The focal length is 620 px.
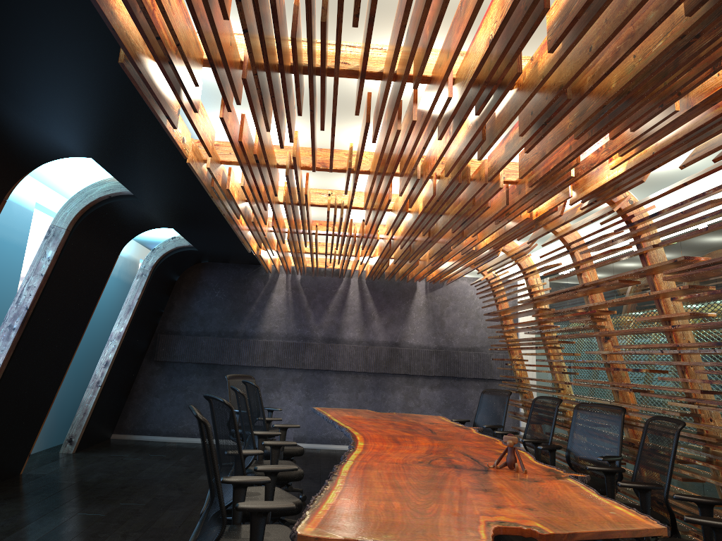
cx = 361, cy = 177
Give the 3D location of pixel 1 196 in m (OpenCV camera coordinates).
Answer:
(-2.94, 0.16, 5.05)

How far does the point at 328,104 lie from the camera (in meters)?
5.20

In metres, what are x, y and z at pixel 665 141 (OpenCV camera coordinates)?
(1.95, -0.23, 3.95)

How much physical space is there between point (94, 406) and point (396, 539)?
26.0 ft

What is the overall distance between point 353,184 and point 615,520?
2.98 metres

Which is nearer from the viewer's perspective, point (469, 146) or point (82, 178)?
point (469, 146)

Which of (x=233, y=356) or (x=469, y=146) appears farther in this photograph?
(x=233, y=356)

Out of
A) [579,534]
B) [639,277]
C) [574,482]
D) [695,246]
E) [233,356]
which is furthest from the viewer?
[233,356]

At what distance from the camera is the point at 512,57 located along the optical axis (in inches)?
114

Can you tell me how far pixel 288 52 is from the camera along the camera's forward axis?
3.26 m

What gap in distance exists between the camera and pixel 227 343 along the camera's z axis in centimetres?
1092

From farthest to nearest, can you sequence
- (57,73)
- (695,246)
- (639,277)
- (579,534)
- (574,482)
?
(695,246) > (639,277) > (574,482) > (57,73) > (579,534)

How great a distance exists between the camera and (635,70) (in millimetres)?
2989

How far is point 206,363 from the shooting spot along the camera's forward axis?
10.8m

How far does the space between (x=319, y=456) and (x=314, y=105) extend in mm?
7874

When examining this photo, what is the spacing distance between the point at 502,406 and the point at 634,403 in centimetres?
230

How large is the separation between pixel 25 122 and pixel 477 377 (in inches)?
350

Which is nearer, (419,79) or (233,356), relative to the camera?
(419,79)

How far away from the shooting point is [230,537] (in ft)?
10.8

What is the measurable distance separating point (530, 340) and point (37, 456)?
271 inches

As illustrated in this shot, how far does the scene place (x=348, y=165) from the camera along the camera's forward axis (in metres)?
4.70

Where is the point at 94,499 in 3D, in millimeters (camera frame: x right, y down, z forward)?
(-2710, 3273, 6279)

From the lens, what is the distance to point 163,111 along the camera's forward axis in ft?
12.4
